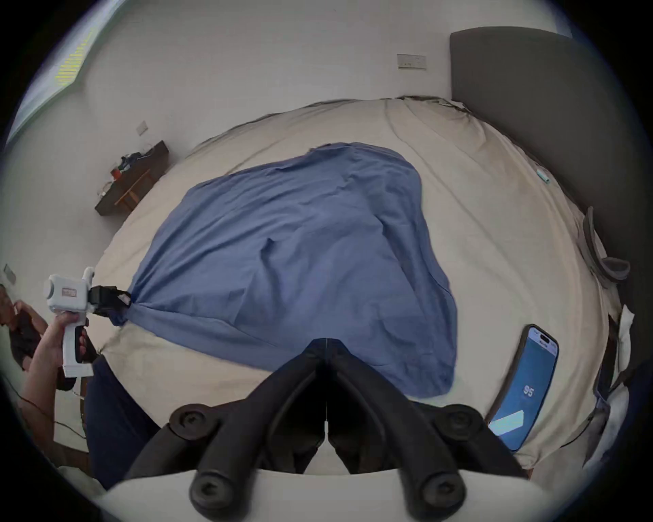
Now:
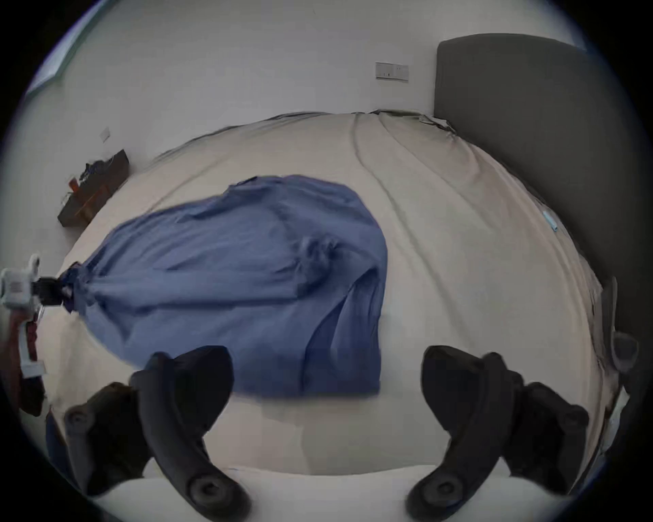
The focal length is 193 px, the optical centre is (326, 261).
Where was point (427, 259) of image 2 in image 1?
[447, 186]
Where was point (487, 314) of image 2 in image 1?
[488, 213]
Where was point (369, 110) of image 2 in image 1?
[395, 96]
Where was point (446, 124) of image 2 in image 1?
[462, 106]
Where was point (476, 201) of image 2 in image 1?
[481, 159]
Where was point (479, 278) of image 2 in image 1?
[481, 197]
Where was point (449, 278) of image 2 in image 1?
[461, 194]
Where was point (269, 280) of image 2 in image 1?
[358, 193]
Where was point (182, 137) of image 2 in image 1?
[222, 126]
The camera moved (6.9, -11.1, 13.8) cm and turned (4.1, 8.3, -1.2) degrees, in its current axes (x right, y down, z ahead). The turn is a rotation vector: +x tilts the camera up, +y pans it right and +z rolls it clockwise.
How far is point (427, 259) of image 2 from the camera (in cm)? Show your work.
Same point in image 1: (447, 186)
Lens distortion: too large to triangulate
Depth by eye ≈ 19.9 cm
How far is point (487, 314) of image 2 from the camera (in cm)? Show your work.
Same point in image 1: (488, 213)
Lens distortion: too large to triangulate
Depth by eye ≈ 15.0 cm
